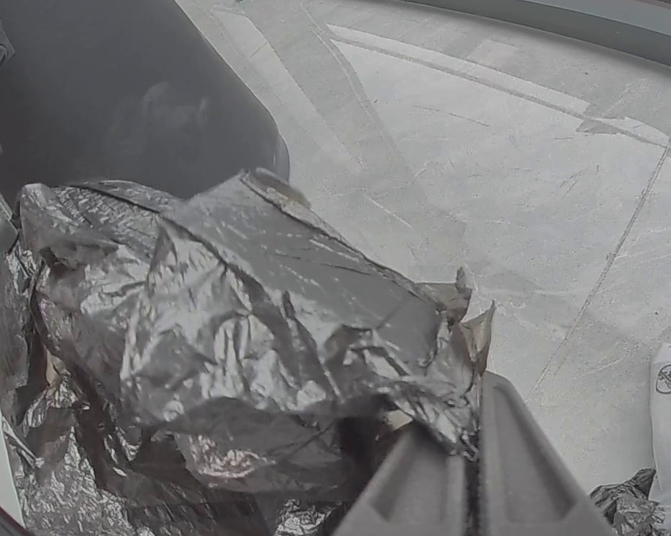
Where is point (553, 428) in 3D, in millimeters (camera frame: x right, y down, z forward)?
(158, 136, 255)

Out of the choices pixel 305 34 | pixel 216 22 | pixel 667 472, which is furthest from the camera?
pixel 216 22

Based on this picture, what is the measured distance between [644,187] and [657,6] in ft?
0.780

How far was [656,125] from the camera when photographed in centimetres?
25.5

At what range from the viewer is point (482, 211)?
0.343 metres

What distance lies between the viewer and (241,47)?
781mm

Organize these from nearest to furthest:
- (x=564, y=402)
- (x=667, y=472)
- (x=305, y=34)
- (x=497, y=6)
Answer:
(x=667, y=472), (x=564, y=402), (x=497, y=6), (x=305, y=34)

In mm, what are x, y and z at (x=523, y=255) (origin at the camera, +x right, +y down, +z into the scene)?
(166, -6, 307)

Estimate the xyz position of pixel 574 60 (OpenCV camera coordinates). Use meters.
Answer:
(0.272, -0.242, 0.328)

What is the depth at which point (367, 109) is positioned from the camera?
1.578ft

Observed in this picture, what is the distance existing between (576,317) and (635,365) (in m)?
0.063

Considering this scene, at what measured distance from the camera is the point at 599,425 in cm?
23.3

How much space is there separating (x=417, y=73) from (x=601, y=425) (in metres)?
0.463

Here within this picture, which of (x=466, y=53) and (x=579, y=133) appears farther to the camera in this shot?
(x=466, y=53)

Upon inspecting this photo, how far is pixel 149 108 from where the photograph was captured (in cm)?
32.0

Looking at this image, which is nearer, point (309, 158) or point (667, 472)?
point (667, 472)

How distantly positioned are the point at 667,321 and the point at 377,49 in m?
0.538

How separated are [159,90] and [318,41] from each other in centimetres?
40.8

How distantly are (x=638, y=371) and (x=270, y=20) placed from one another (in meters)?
0.939

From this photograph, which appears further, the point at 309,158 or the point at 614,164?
the point at 309,158

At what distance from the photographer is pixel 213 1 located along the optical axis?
1088 millimetres

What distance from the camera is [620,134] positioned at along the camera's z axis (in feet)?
0.907

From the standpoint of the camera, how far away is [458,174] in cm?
37.2
